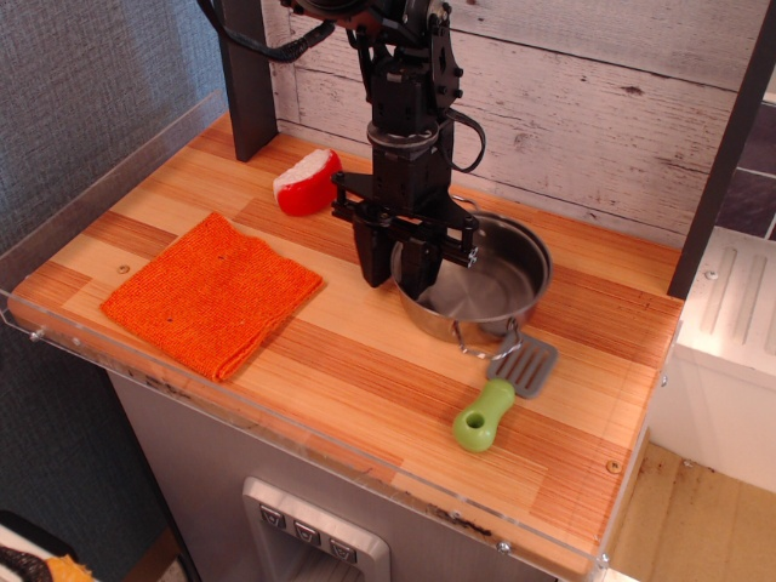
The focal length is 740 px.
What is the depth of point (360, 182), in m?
0.454
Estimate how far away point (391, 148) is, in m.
0.399
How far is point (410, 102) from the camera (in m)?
0.388
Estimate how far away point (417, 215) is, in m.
0.425
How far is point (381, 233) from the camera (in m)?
0.459
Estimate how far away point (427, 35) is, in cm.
36.1
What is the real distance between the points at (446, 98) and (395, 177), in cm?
5.2
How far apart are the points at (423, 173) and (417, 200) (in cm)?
1.6
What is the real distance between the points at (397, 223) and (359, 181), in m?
0.036
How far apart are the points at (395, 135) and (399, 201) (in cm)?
4.1
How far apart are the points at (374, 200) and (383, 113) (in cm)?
5.9
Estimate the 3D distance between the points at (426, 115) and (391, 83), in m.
0.028
